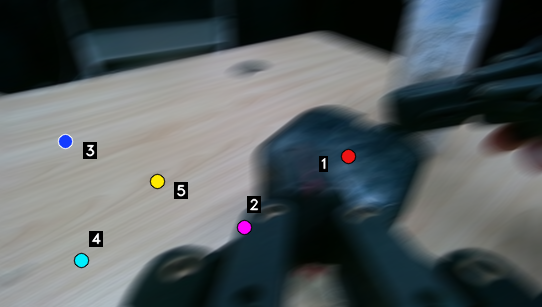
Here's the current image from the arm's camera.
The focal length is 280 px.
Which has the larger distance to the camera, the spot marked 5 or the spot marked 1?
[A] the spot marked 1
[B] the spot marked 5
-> [B]
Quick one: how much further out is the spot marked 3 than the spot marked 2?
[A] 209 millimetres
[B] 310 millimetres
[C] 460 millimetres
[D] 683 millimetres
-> [A]
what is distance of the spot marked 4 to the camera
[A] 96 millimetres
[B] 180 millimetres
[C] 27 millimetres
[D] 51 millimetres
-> [B]
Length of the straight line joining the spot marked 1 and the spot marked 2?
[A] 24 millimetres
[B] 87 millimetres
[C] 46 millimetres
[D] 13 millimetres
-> [B]
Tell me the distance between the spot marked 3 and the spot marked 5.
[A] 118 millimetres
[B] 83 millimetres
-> [A]
